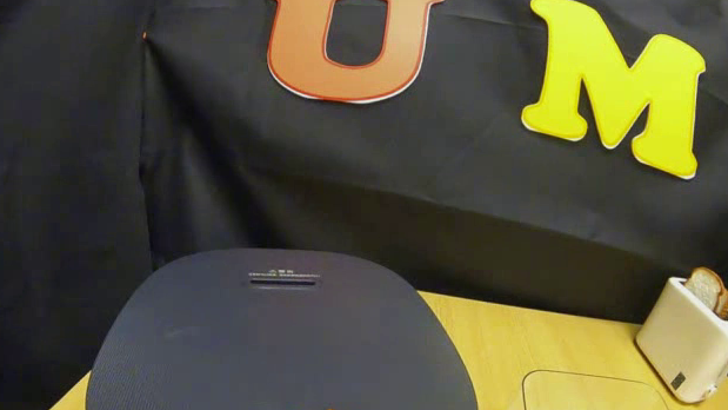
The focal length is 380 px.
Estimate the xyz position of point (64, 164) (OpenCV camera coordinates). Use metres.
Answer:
(-0.560, -0.118, 0.540)

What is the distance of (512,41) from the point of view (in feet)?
1.648

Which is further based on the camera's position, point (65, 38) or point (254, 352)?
point (65, 38)

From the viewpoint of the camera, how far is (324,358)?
170mm

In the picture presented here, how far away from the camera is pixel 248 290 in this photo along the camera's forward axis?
215mm

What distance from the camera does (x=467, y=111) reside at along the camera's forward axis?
54.6 centimetres

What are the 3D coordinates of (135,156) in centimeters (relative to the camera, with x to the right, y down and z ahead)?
(-45.8, -13.2, 65.8)

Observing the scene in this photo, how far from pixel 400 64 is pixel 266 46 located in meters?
0.234

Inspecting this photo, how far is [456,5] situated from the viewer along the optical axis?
0.516 m

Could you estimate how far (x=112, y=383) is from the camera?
4.90 inches

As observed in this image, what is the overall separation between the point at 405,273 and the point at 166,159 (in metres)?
0.536

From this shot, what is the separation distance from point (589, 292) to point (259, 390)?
62.7cm

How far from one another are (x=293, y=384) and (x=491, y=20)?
608mm

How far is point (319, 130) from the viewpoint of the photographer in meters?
0.589

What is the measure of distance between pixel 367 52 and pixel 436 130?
18.2 cm

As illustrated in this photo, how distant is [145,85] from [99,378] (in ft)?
2.300

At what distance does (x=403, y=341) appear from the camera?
0.191m

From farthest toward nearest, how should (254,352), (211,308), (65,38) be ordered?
(65,38) → (211,308) → (254,352)

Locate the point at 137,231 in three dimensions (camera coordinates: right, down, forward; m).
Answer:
(-0.483, 0.048, 0.692)

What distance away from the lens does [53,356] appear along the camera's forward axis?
0.556m

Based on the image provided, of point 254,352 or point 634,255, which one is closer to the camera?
point 254,352

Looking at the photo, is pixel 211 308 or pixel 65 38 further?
pixel 65 38

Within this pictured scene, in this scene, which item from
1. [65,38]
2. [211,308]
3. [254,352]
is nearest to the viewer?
[254,352]
